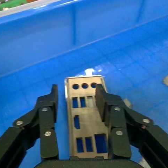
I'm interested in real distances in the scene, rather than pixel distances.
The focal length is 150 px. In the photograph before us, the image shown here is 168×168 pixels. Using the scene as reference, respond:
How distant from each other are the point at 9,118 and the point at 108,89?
122 millimetres

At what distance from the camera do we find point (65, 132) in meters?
0.158

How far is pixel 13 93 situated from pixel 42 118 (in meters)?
0.100

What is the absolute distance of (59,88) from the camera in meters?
0.192

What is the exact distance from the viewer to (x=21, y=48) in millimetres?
186

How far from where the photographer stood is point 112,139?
3.57 inches

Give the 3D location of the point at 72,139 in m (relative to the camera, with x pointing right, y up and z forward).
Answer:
(-0.011, -0.055, 0.149)

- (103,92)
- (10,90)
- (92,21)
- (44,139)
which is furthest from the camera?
(92,21)

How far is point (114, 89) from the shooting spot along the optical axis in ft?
0.637

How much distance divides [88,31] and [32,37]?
8.4cm

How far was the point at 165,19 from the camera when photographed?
29.5 cm

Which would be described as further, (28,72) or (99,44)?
(99,44)

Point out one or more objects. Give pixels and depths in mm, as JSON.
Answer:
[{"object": "blue tray", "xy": [6, 42], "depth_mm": 170}]

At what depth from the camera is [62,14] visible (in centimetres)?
18.6

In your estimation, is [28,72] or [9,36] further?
[28,72]

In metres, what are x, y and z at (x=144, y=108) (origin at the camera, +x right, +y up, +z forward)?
(0.067, -0.027, 0.179)

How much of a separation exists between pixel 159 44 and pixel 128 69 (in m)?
0.078

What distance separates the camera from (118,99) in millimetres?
137
